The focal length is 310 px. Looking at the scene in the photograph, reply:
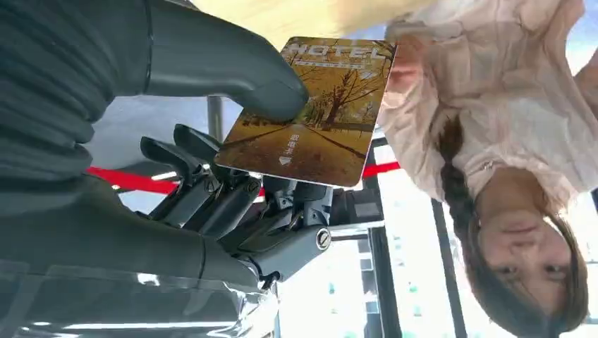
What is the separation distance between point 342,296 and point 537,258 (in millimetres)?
2597

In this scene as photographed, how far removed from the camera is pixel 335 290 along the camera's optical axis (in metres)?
2.95

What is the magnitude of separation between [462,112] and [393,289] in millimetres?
2418

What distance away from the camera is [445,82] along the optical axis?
69.5 cm

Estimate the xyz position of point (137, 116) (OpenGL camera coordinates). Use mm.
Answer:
(-1170, 396, -2199)

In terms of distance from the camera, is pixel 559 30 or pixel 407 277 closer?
pixel 559 30

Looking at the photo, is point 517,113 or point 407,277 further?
point 407,277

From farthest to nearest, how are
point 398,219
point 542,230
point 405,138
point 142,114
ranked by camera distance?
point 398,219 → point 142,114 → point 405,138 → point 542,230

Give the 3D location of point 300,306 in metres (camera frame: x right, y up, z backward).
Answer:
(0.007, -1.360, -3.047)

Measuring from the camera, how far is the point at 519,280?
0.54 meters

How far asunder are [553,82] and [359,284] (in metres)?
2.61

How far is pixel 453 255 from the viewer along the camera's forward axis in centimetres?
260.0

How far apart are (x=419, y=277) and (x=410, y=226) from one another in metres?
0.45

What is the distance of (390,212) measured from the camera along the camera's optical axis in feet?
9.54

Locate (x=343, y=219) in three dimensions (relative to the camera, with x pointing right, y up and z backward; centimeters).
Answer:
(13.2, -14.4, -91.0)

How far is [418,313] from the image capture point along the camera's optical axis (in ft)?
8.60

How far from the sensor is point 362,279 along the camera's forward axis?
287.1 centimetres

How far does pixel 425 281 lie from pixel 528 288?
2.37 meters

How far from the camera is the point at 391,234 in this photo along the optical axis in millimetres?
2862

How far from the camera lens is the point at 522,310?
53.3cm

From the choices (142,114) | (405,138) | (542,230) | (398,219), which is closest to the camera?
(542,230)

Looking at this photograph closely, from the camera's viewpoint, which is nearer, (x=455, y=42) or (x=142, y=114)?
(x=455, y=42)

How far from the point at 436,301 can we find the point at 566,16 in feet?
8.35
